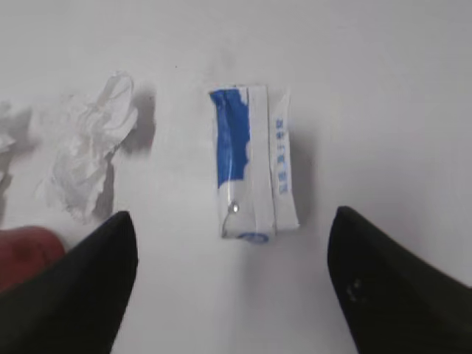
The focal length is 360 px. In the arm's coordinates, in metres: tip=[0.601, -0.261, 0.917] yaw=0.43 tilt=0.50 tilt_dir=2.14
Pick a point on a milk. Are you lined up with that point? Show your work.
Milk: pixel (252, 169)
Going straight down, the gripper lands at: (237, 229)
Offset right in the picture ≈ 0.006 m
Offset up in the picture ≈ 0.025 m
Picture right, in the arm's axes = (cos(yaw), sin(yaw)) = (cos(0.43), sin(0.43)) = (0.909, 0.417)
Picture up, in the arm's axes = (-sin(yaw), cos(yaw)) = (-0.417, 0.909)
Move = offset right · picture right + offset up · picture up = 0.006 · (0.909, 0.417) + 0.025 · (-0.417, 0.909) = (-0.005, 0.025) m
New position = tip + move = (0.601, -0.261) + (-0.005, 0.025) = (0.596, -0.236) m
Length of the move = √((-0.005)² + 0.025²) = 0.025 m
Lined up (within 0.02 m)? 0.025 ≥ 0.02, so no
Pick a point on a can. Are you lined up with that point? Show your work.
Can: pixel (22, 254)
Going straight down, the gripper lands at: (237, 229)
Offset right in the picture ≈ -0.127 m
Offset up in the picture ≈ -0.021 m
Picture right, in the arm's axes = (cos(yaw), sin(yaw)) = (cos(0.43), sin(0.43)) = (0.909, 0.417)
Picture up, in the arm's axes = (-sin(yaw), cos(yaw)) = (-0.417, 0.909)
Move = offset right · picture right + offset up · picture up = -0.127 · (0.909, 0.417) + (-0.021) · (-0.417, 0.909) = (-0.107, -0.072) m
New position = tip + move = (0.601, -0.261) + (-0.107, -0.072) = (0.494, -0.333) m
Length of the move = √((-0.107)² + (-0.072)²) = 0.129 m
Lined up (within 0.02 m)? 0.129 ≥ 0.02, so no
